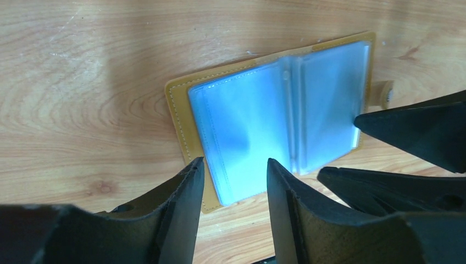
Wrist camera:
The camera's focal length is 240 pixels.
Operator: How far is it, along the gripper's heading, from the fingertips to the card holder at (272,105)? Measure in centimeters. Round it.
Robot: Roughly 4 centimeters.
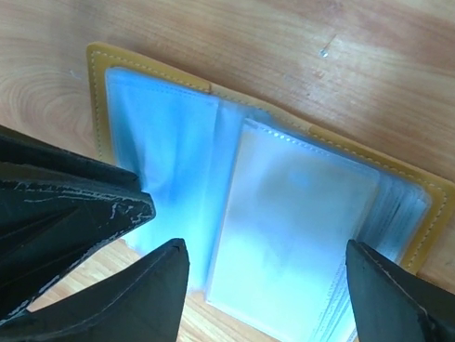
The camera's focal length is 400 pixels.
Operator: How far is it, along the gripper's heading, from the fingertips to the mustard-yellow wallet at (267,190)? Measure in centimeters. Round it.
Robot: Roughly 2 centimeters.
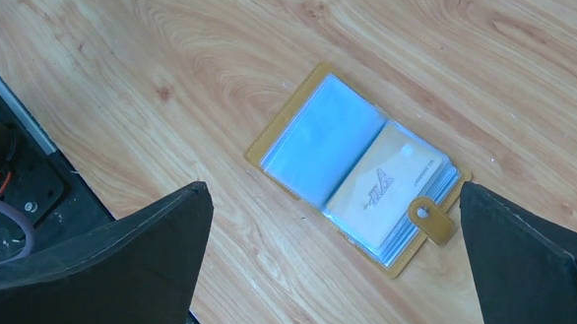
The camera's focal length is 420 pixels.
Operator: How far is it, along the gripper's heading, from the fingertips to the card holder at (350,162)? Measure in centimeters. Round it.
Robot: Roughly 13 centimeters.
